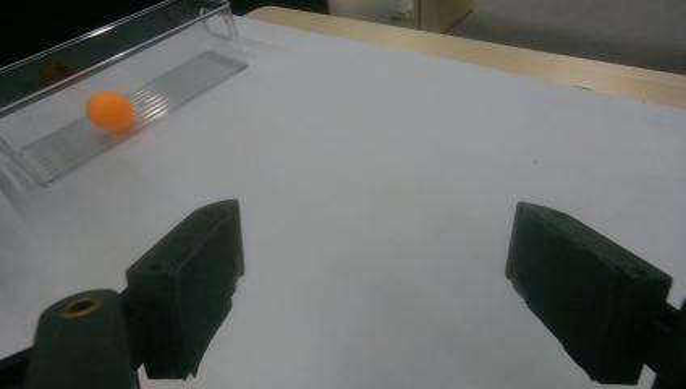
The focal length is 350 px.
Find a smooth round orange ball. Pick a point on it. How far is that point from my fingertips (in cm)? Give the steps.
Where the fingertips would meet: at (370, 214), depth: about 11.2 cm
Smooth round orange ball: at (107, 104), depth: about 33.5 cm
Forward = object depth - fingertip depth = 33.5 - 11.2 = 22.3 cm
Right of the fingertips: about -23.4 cm
Down from the fingertips: about -9.2 cm
Straight-line distance = sqrt(forward^2 + right^2 + down^2) = sqrt(22.3^2 + (-23.4)^2 + (-9.2)^2) = 33.6 cm
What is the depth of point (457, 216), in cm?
24.0
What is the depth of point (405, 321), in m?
0.195
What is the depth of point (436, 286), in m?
0.207
